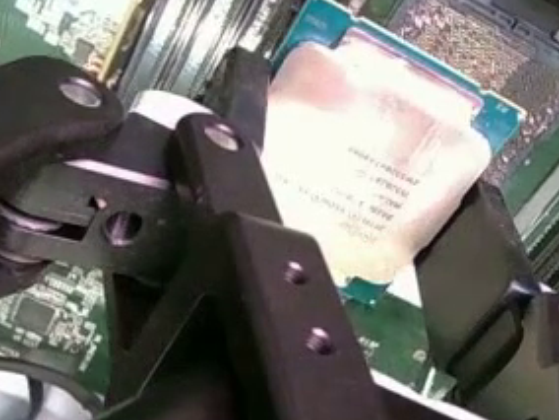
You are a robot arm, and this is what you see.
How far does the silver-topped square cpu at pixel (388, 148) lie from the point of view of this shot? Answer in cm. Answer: 14.2 centimeters
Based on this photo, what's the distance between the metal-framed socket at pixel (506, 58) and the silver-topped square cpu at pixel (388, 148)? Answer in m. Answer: 0.063 meters
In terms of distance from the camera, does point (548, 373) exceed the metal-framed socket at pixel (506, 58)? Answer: no
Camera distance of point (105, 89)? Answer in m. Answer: 0.109 meters
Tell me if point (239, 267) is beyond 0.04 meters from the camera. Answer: yes
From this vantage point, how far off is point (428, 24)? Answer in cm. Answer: 18.4 centimeters
